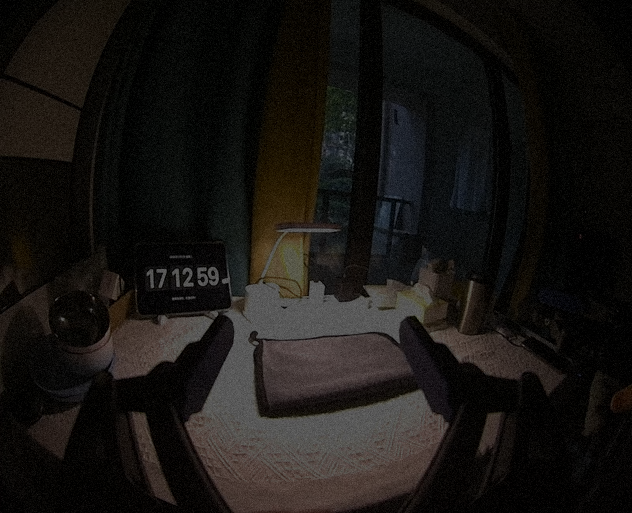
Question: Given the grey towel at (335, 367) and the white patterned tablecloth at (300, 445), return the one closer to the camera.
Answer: The white patterned tablecloth.

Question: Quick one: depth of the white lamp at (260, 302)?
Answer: About 58.1 centimetres.

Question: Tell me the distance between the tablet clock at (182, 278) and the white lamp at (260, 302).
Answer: About 20.6 centimetres.

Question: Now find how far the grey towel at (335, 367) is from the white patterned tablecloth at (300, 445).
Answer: About 18.0 centimetres.

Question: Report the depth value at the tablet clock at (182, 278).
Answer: About 53.1 centimetres.

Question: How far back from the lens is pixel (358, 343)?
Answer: About 49.7 centimetres.

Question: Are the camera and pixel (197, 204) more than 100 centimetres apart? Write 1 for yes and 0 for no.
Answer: 0

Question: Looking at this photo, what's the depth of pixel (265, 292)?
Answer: About 58.5 centimetres.

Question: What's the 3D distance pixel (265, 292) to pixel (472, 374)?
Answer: About 55.1 centimetres.

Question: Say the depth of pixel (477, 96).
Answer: About 114.5 centimetres.

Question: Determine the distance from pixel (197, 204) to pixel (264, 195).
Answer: About 18.2 centimetres.

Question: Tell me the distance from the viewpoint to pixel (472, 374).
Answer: About 6.5 centimetres.

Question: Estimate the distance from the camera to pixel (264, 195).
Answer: About 58.1 centimetres.

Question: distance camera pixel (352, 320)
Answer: About 61.8 centimetres.

